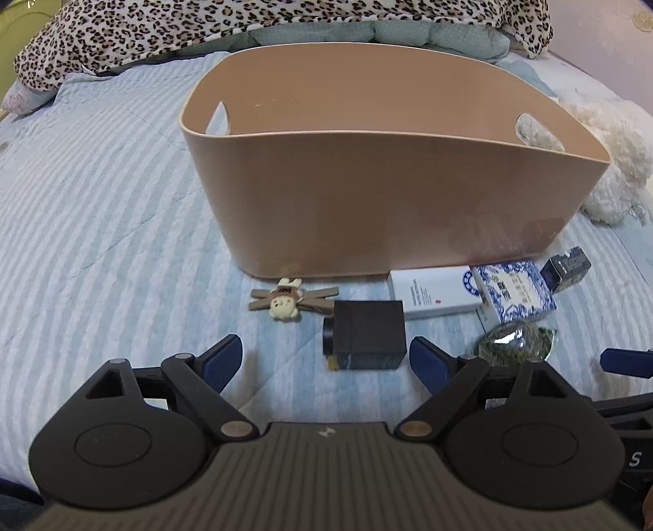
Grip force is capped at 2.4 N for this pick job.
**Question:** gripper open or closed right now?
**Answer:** The gripper is open.

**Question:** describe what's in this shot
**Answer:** A large tan plastic container sits on a striped bed with a few small boxes, an animal-shaped clip and a shiny green packet in front of it, with a black gripper in the foreground.

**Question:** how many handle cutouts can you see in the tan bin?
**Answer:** There are two handle cutouts visible.

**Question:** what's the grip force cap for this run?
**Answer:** The grip force cap is 2.4 N.

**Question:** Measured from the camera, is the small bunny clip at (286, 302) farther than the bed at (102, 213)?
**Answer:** nope

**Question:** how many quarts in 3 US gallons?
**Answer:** There are 12 quarts in 3 US gallons.

